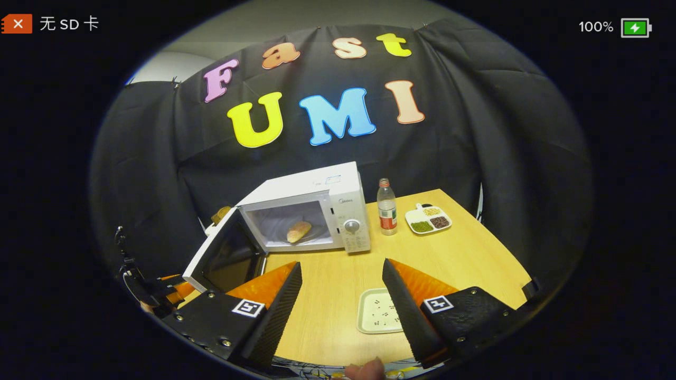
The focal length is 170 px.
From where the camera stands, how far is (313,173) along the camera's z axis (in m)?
0.625

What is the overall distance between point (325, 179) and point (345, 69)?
64.2cm

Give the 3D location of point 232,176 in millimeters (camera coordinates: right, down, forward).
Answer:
(-586, -105, 793)

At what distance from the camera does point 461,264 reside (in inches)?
13.21

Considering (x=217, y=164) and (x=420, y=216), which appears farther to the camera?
(x=217, y=164)

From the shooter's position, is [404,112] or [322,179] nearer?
[322,179]

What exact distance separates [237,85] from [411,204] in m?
1.142

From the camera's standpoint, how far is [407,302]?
75 millimetres

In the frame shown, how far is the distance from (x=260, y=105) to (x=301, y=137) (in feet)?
0.988

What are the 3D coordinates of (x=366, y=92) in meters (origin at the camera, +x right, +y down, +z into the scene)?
(0.128, -0.538, 0.650)

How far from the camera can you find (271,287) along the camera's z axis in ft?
0.314

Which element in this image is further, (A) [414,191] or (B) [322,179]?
(A) [414,191]

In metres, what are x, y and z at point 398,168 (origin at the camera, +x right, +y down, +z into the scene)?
(0.284, -0.137, 0.760)

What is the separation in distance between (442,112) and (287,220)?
3.204ft

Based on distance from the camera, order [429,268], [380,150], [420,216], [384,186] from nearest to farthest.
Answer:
[429,268]
[384,186]
[420,216]
[380,150]

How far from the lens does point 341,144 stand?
741 millimetres

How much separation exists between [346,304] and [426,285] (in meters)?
0.346

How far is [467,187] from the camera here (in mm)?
755

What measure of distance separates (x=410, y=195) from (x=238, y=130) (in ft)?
3.138

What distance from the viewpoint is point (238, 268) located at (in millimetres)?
362

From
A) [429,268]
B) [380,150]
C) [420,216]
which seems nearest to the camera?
[429,268]

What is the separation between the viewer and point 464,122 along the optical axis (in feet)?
2.008

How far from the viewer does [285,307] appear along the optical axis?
86mm
